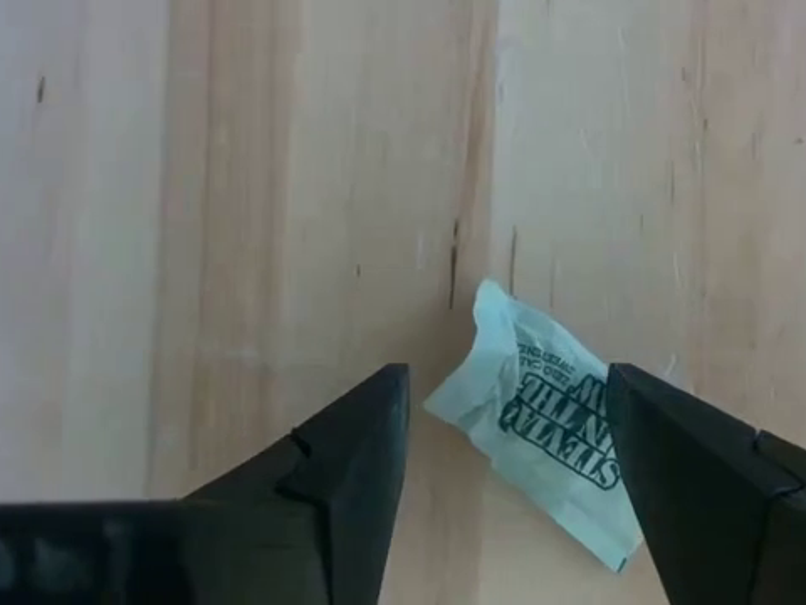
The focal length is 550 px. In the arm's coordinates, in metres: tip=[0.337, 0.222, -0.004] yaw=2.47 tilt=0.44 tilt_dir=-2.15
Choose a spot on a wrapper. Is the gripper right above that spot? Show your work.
Wrapper: pixel (548, 427)
Where the gripper would land: (521, 394)
Error right in the picture ~ 0.004 m
Error up in the picture ~ -0.005 m
Picture right, in the arm's axes = (cos(yaw), sin(yaw)) = (cos(2.47), sin(2.47)) = (-0.783, 0.622)
Picture up, in the arm's axes = (-sin(yaw), cos(yaw)) = (-0.622, -0.783)
Move = error right * picture right + error up * picture up = 0.004 * (-0.783, 0.622) + (-0.005) * (-0.622, -0.783) = (0.000, 0.006) m
Goal = tip + move = (0.337, 0.222) + (0.000, 0.006) = (0.337, 0.228) m
Distance to move = sqrt(0.000**2 + 0.006**2) = 0.006 m
Lined up (within 0.02 m)? 0.006 < 0.02, so yes
